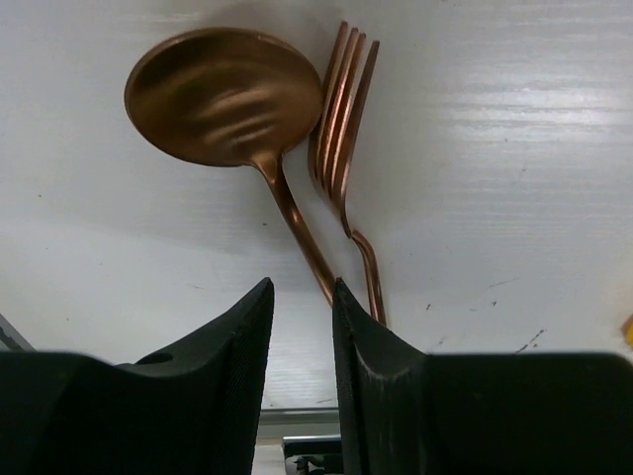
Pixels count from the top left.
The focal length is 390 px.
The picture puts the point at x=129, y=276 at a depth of 17 cm.
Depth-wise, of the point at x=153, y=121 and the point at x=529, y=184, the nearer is the point at x=153, y=121.
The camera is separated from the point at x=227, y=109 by 10 cm.
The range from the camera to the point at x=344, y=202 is 13 cm.
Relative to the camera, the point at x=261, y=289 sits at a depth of 13 cm.
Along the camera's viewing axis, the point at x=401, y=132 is 12 cm out.
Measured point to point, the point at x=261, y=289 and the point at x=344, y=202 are 4 cm apart.
